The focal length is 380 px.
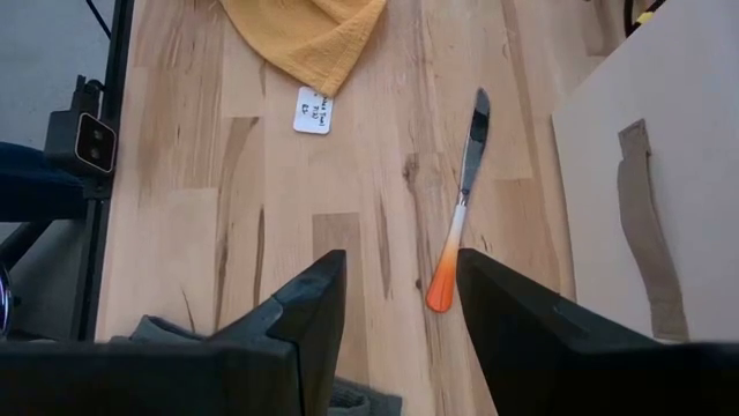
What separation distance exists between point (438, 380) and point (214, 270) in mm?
218

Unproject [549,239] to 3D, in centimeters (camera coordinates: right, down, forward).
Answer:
(17.2, 3.1, 35.2)

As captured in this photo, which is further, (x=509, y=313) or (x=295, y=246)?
(x=295, y=246)

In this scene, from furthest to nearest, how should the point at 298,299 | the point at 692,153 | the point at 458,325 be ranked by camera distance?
the point at 458,325 > the point at 692,153 > the point at 298,299

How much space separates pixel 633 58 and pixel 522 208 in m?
0.149

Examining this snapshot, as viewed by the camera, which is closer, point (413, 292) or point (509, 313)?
point (509, 313)

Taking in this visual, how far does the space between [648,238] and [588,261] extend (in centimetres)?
7.9

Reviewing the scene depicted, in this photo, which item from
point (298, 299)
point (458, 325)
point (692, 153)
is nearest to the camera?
point (298, 299)

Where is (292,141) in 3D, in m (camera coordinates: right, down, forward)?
(-0.073, -0.064, 0.364)

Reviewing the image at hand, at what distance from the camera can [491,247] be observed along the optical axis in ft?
1.139

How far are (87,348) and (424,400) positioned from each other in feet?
1.066

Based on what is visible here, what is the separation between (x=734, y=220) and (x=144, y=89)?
47.2cm

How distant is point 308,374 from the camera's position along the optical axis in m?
0.065

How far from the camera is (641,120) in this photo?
25.9 centimetres

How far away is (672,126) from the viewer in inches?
9.23

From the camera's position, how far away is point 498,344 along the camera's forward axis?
0.081 m

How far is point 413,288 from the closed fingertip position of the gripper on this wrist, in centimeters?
23.4

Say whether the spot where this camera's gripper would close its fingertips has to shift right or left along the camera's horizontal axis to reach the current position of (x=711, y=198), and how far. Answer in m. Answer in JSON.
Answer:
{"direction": "right", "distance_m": 0.186}

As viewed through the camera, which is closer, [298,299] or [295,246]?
[298,299]

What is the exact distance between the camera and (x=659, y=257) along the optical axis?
245mm

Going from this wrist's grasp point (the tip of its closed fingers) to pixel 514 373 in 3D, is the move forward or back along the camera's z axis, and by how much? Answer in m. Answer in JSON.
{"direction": "back", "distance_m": 0.035}

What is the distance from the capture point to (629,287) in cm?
27.5

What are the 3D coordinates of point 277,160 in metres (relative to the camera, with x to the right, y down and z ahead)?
(-0.087, -0.045, 0.359)

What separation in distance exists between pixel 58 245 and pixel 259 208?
3.270ft

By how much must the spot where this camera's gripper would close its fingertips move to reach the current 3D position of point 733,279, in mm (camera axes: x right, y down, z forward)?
(188, 21, 91)

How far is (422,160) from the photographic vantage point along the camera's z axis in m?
0.366

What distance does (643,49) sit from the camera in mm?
257
